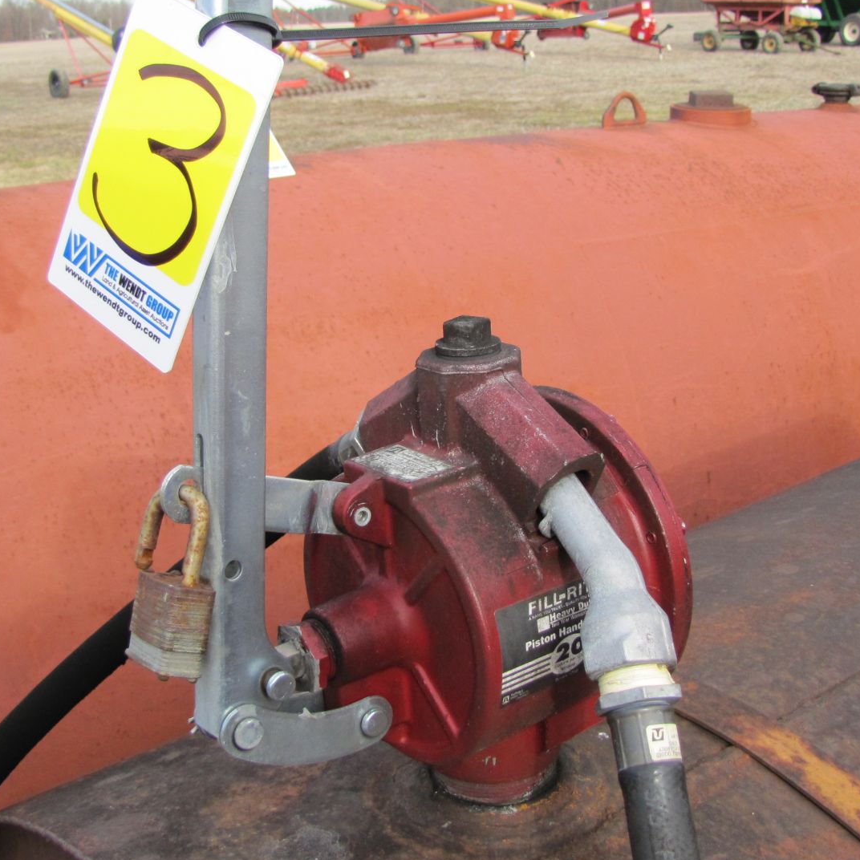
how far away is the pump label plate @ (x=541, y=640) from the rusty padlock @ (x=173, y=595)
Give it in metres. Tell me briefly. distance from the rusty padlock @ (x=173, y=595) to the pump label plate @ (x=541, y=640) is roughly 0.144 metres
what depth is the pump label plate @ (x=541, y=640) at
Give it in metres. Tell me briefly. The pump label plate @ (x=541, y=640) has a depth from the camera of 0.646 metres.
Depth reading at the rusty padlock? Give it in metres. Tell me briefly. The camera is separated from the rusty padlock by 0.637 metres.
